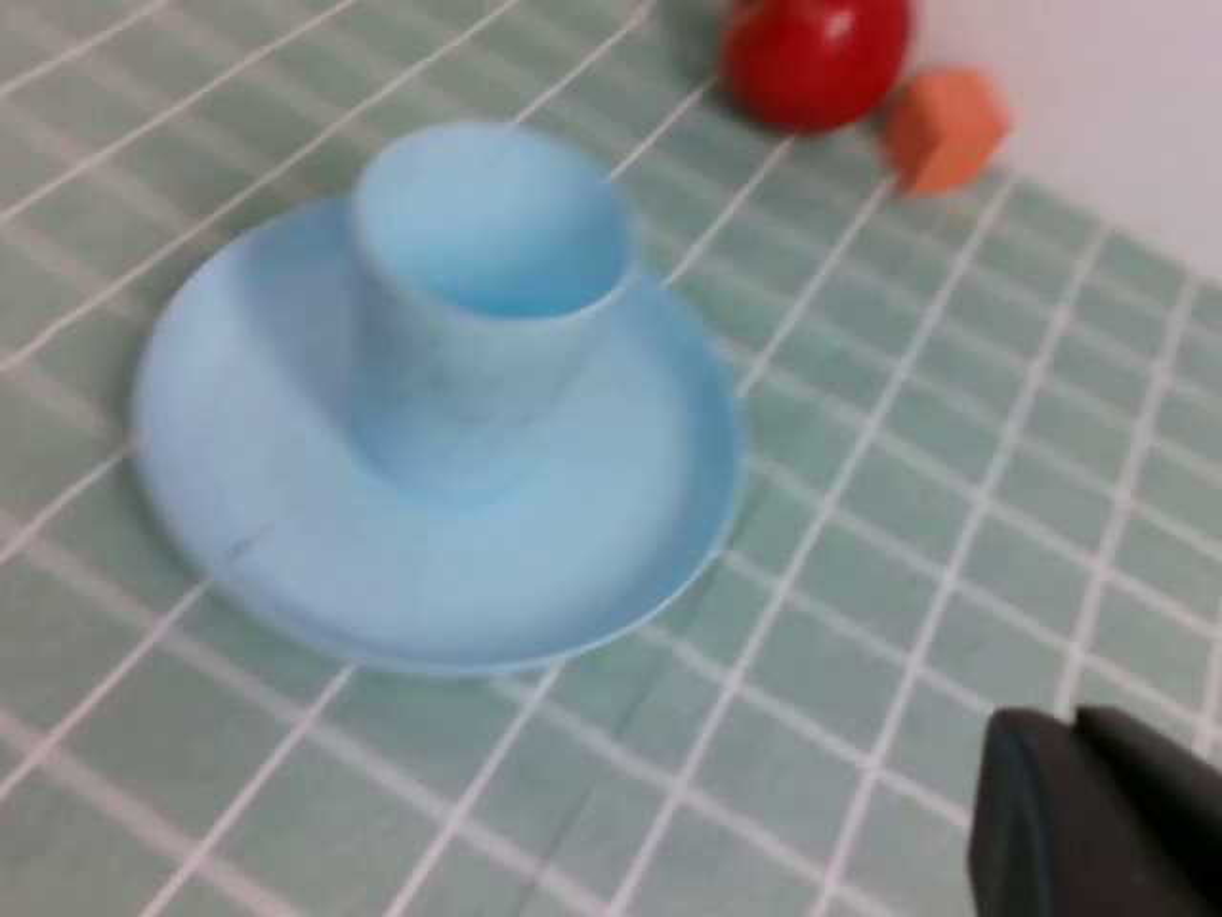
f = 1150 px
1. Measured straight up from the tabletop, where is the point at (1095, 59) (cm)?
Approximately 7.0 centimeters.
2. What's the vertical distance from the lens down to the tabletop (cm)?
Approximately 30.0 centimeters.
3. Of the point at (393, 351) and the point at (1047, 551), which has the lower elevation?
The point at (1047, 551).
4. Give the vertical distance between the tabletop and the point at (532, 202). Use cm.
Approximately 8.2 centimeters.
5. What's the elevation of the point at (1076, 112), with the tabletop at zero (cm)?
Approximately 4.4 centimeters.
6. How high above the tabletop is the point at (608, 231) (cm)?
Approximately 8.7 centimeters.
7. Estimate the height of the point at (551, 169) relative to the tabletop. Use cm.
Approximately 9.2 centimeters.
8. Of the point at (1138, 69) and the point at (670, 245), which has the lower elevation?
The point at (670, 245).
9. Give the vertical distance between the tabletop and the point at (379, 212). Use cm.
Approximately 8.3 centimeters.
